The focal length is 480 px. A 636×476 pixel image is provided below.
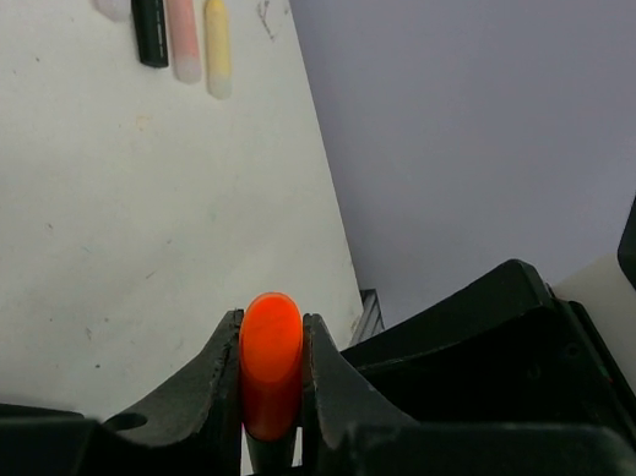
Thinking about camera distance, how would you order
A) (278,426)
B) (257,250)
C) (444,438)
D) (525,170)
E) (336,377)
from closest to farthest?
1. (444,438)
2. (336,377)
3. (278,426)
4. (257,250)
5. (525,170)

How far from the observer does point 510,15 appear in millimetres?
582

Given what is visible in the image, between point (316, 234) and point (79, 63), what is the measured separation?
1.212ft

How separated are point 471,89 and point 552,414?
0.56 metres

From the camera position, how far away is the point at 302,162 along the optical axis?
592mm

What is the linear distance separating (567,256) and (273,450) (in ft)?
2.16

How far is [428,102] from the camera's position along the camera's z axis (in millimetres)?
653

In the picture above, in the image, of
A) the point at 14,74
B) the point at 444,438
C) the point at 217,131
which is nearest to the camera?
the point at 444,438

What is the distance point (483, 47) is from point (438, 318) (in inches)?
21.25

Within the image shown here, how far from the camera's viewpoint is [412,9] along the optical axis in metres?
0.61

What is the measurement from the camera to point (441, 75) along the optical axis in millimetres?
633

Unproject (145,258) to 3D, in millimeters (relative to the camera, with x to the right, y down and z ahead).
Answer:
(-118, 14, 323)

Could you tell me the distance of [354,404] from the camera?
8.0cm

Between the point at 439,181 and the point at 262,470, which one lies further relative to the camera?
the point at 439,181

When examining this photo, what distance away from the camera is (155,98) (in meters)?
0.35

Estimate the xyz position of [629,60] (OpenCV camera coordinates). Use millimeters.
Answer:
(366, -209, 562)

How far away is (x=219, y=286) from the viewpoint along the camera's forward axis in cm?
40.1

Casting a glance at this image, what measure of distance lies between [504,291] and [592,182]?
1.843ft

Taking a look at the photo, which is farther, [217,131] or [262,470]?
[217,131]

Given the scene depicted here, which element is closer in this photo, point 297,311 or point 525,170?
point 297,311

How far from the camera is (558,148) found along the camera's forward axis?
62.7 centimetres

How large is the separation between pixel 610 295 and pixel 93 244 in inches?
10.39

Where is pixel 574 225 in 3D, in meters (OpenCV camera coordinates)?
(0.352, -0.017, 0.659)
